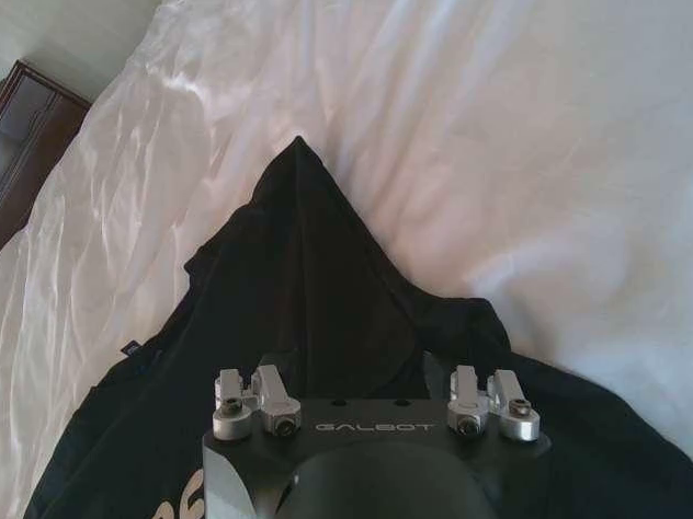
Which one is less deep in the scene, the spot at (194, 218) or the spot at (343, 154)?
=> spot at (343, 154)
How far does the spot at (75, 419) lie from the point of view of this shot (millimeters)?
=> 387
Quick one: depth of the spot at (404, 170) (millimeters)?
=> 284
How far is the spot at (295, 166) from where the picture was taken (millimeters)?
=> 345
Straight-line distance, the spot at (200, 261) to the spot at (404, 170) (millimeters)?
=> 219
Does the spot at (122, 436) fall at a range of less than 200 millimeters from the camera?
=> nope
